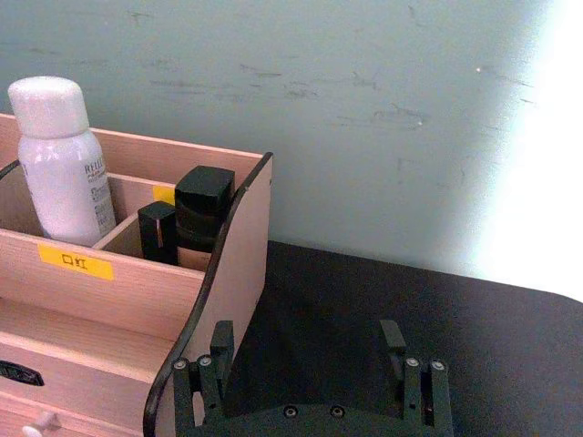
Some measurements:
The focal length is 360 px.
depth of the facial cleanser at column 60, row 164
(A) 20.5 centimeters
(B) 11.3 centimeters
(C) 6.2 centimeters
(D) 37.2 centimeters
A
The surface at column 266, row 391 to the facial cleanser at column 60, row 164, how far?
(A) 9.3 centimeters
(B) 20.1 centimeters
B
Camera-to-surface at column 177, row 115 range?
(A) 38.2 centimeters
(B) 20.0 centimeters
A
How far is the surface at column 431, row 119 from where the picture was taken?
(A) 33.5 centimeters
(B) 9.9 centimeters
(C) 5.3 centimeters
(D) 18.2 centimeters
A
